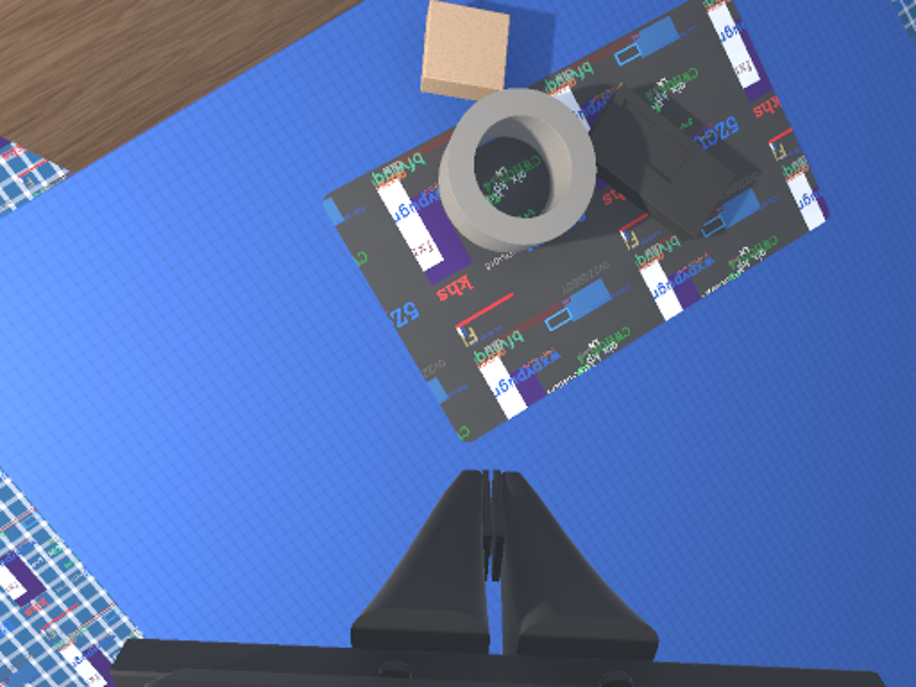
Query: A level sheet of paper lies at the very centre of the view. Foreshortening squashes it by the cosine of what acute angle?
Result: 10°
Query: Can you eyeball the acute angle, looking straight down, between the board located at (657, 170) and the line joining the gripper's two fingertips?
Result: 31°
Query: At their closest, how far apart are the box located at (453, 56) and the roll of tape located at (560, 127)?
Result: 8 millimeters
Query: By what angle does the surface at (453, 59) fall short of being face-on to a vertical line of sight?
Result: 0°
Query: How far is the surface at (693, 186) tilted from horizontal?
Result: 0°
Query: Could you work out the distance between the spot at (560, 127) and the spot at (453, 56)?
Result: 99 millimeters
